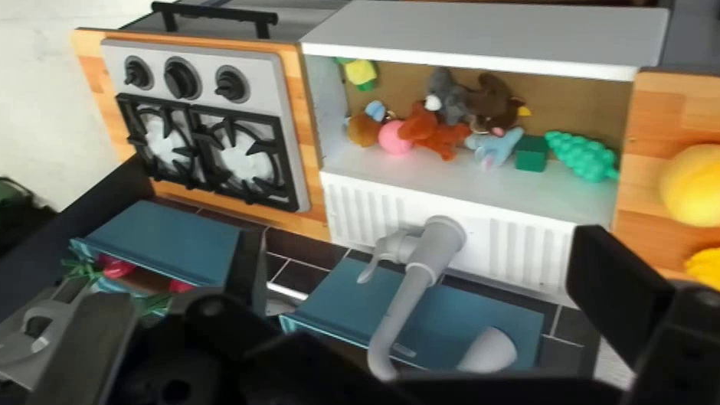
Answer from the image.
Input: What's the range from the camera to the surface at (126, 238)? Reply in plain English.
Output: Somewhere near 30.0 in.
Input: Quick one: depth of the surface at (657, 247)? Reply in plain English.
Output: 21.1 in or so.
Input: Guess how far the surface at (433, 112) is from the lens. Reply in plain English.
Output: Estimated at 28.3 in.
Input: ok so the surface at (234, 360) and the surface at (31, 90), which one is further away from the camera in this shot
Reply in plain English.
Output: The surface at (31, 90).
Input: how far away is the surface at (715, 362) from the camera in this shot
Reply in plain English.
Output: 3.4 in, roughly.
